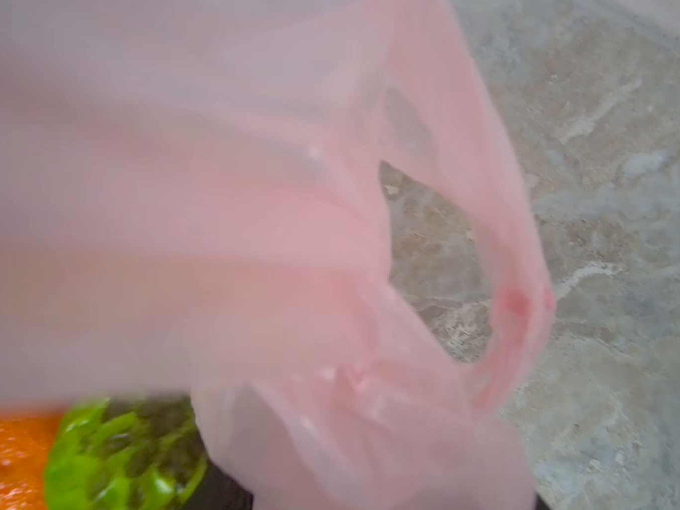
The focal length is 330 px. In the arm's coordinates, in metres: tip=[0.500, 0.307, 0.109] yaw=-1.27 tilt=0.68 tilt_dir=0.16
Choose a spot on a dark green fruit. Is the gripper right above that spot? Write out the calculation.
Dark green fruit: at (127, 464)
Going straight down, the gripper lands at: (338, 389)
Gap right in the picture ≈ -0.068 m
Gap up in the picture ≈ -0.007 m
Picture right, in the arm's axes = (cos(yaw), sin(yaw)) = (cos(-1.27), sin(-1.27)) = (0.296, -0.955)
Picture up, in the arm's axes = (-sin(yaw), cos(yaw)) = (0.955, 0.296)
Move = gap right · picture right + gap up · picture up = -0.068 · (0.296, -0.955) + (-0.007) · (0.955, 0.296) = (-0.027, 0.063) m
Target = tip + move = (0.500, 0.307) + (-0.027, 0.063) = (0.473, 0.370) m
Distance to move = √((-0.027)² + 0.063²) = 0.069 m
Lined up (within 0.02 m)? 0.069 ≥ 0.02, so no
